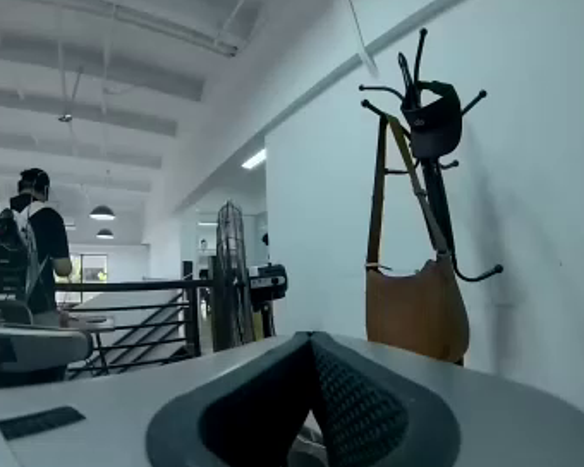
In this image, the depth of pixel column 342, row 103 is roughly 129.9 centimetres.
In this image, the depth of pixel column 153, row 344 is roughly 291.9 centimetres.
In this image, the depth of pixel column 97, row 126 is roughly 338.0 centimetres.
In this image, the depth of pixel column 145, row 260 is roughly 542.5 centimetres.
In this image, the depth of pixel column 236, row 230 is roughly 110.6 centimetres.
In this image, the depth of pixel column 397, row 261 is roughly 102.8 centimetres.
